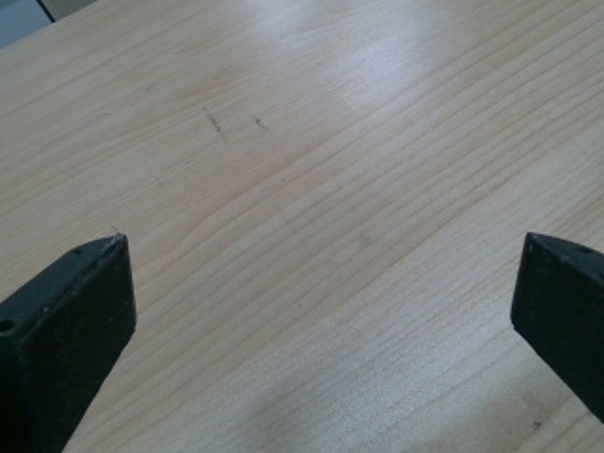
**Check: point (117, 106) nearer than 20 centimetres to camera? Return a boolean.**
false

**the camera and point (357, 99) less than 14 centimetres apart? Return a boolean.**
false

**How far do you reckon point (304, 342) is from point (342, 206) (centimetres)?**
Just about 7 centimetres.

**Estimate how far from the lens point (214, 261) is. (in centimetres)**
It's roughly 19 centimetres from the lens.

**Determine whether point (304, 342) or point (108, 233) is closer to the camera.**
Point (304, 342).

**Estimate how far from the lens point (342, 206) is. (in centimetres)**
About 19 centimetres from the camera.

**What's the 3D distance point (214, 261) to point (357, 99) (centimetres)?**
Somewhere around 12 centimetres.

